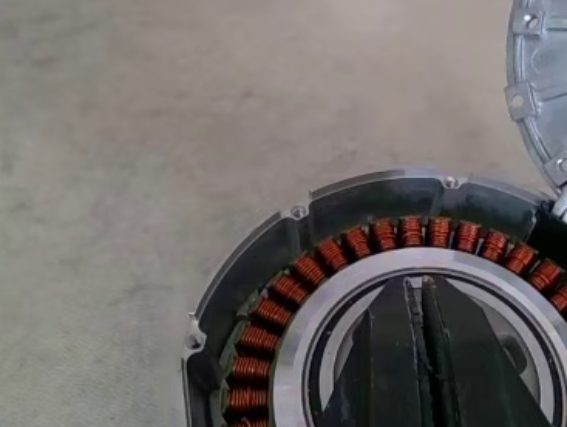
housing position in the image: (218, 364)
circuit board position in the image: Not in frame
